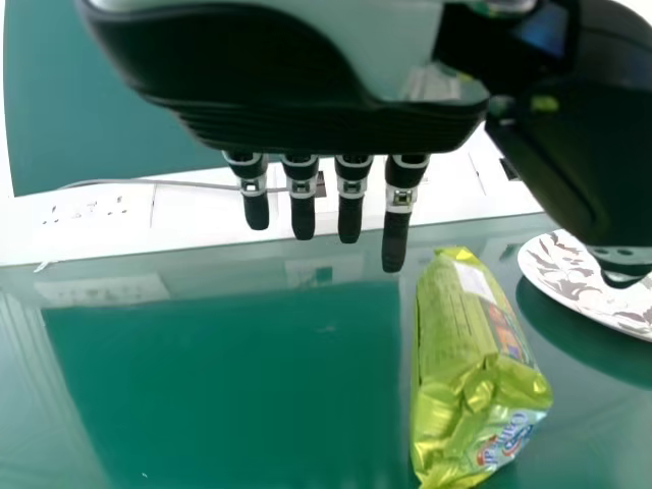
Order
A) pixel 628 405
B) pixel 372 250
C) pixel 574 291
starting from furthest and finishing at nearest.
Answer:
pixel 372 250 → pixel 574 291 → pixel 628 405

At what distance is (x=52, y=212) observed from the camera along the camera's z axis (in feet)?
1.49

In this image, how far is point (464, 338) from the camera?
13.5 cm

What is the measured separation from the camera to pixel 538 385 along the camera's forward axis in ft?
0.38

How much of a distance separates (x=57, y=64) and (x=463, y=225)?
587 millimetres

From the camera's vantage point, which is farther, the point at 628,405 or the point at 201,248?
the point at 201,248

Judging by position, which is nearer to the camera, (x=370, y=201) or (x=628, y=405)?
(x=628, y=405)

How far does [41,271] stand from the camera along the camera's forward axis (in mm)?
406

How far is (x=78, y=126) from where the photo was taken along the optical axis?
0.46 metres

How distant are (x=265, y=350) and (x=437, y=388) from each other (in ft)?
0.47

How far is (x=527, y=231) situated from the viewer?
442 mm

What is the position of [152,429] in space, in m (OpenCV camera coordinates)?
(-0.089, 0.096, 0.169)

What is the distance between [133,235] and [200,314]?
22.7 centimetres

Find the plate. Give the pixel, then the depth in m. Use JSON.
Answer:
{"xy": [586, 280], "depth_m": 0.273}

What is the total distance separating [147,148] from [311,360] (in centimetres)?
39.7

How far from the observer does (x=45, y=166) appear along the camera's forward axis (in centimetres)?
46.3

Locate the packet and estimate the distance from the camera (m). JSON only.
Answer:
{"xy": [469, 378], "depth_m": 0.117}

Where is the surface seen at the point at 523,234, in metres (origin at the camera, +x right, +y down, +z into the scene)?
(0.221, 0.001, 0.433)

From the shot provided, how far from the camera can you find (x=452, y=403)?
0.12 metres
